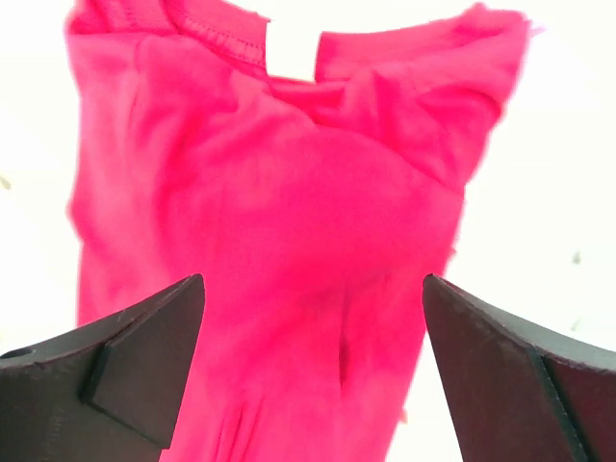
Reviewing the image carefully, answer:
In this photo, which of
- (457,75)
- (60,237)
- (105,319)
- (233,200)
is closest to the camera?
(105,319)

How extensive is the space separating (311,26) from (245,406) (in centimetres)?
22.7

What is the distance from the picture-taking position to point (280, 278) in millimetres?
216

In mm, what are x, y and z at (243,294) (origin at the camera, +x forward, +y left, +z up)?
(218, 41, -33)

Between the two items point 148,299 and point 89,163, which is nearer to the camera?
point 148,299

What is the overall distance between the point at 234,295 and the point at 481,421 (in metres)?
0.153

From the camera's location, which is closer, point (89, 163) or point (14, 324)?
point (89, 163)

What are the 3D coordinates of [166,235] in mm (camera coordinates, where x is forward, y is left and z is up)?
(221, 87, 1)

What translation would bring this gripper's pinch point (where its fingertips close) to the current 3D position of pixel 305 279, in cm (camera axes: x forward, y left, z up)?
(6.6, 0.4, -0.6)

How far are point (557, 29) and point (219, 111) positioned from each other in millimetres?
190

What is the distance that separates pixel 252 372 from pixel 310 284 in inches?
2.64

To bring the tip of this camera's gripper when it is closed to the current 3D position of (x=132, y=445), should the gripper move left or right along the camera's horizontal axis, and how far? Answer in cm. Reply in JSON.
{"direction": "left", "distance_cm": 4.3}

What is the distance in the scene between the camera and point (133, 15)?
0.199 metres

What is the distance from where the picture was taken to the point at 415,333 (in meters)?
0.228

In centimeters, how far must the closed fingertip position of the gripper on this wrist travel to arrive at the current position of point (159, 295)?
5.8

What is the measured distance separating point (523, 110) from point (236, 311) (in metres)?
0.200

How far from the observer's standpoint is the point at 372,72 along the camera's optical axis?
0.198 meters

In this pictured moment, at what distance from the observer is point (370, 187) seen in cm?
20.3

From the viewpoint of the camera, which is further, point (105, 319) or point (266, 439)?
point (266, 439)

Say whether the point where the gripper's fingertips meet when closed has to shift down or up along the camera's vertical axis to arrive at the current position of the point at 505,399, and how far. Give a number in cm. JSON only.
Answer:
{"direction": "down", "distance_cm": 1.8}

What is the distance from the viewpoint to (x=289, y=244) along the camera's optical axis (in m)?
0.211

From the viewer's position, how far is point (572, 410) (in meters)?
0.062

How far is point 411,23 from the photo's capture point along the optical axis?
20.7 cm

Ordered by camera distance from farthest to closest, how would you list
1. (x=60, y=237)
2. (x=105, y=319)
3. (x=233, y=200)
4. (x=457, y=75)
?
(x=60, y=237), (x=233, y=200), (x=457, y=75), (x=105, y=319)

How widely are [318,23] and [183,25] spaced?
7.3cm

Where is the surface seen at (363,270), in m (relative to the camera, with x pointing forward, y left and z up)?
(0.214, -0.027, -0.019)

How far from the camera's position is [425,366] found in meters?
0.239
